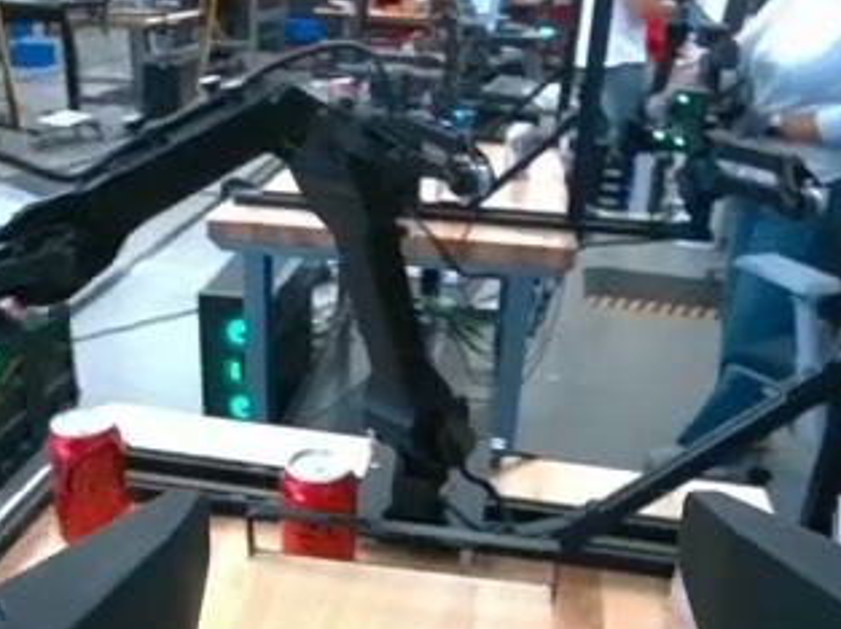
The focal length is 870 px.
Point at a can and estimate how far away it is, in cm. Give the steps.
Pixel: (87, 444)
Endpoints: (51, 478), (125, 470)
Apparent size = √((125 − 51)² + (478 − 470)²) = 74 px
True size ≈ 6.5 cm
Depth = focal length × true size / apparent size = 870 × 6.5 / 74 = 76.4 cm
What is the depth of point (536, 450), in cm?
264.1
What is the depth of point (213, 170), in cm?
52.3
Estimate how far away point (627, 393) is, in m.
2.995
